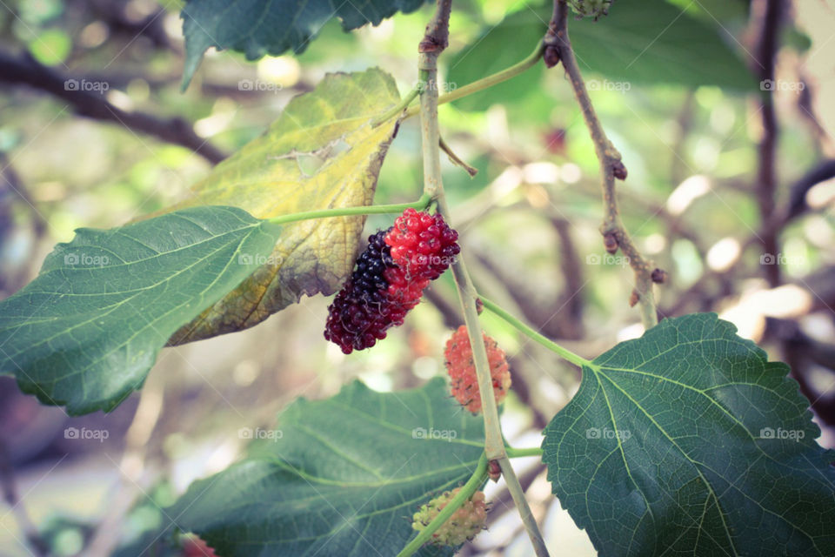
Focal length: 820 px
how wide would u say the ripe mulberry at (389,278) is 1.1 centimeters
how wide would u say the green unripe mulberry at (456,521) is 0.8 centimeters
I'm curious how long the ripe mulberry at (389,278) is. 2.4 centimeters
